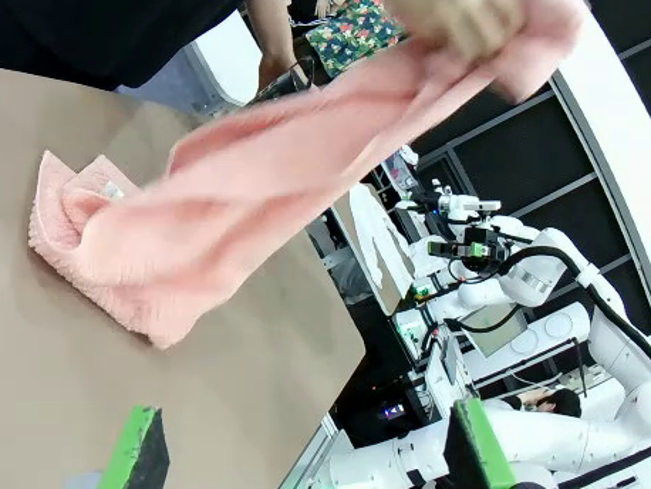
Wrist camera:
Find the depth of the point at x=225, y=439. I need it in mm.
558 millimeters.

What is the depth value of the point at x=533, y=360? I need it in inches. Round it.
132 inches.

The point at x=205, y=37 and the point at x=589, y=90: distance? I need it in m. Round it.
3.96 meters.

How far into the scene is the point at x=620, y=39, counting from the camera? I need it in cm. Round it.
388 centimeters.

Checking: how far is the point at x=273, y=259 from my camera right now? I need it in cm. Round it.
95 centimeters.

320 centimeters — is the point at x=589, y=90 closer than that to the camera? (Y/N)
N.

